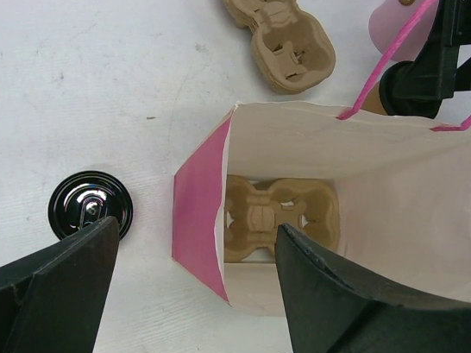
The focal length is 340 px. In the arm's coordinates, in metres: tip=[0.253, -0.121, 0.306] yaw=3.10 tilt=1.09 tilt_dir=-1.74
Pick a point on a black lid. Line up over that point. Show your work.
Black lid: at (89, 197)
Going straight down, the gripper lands at: (151, 244)
Error right in the image ≈ -0.074 m
Error up in the image ≈ 0.050 m
Image right, in the arm's axes = (cos(yaw), sin(yaw)) = (cos(3.10), sin(3.10)) = (-0.999, 0.042)
Image up, in the arm's axes = (-sin(yaw), cos(yaw)) = (-0.042, -0.999)
Move = error right * image right + error up * image up = -0.074 * (-0.999, 0.042) + 0.050 * (-0.042, -0.999) = (0.072, -0.053) m
Target = tip + move = (0.253, -0.121) + (0.072, -0.053) = (0.325, -0.174) m
Distance to move = sqrt(0.072^2 + (-0.053)^2) = 0.089 m
Lined up to begin with (within 0.02 m)? 0.089 >= 0.02, so no
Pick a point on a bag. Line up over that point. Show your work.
Bag: at (407, 175)
Going straight down, the gripper lands at: (151, 244)
Error right in the image ≈ 0.242 m
Error up in the image ≈ 0.068 m
Image right, in the arm's axes = (cos(yaw), sin(yaw)) = (cos(3.10), sin(3.10)) = (-0.999, 0.042)
Image up, in the arm's axes = (-sin(yaw), cos(yaw)) = (-0.042, -0.999)
Move = error right * image right + error up * image up = 0.242 * (-0.999, 0.042) + 0.068 * (-0.042, -0.999) = (-0.245, -0.058) m
Target = tip + move = (0.253, -0.121) + (-0.245, -0.058) = (0.008, -0.179) m
Distance to move = sqrt((-0.245)^2 + (-0.058)^2) = 0.252 m
Lined up to begin with (within 0.02 m)? 0.252 >= 0.02, so no
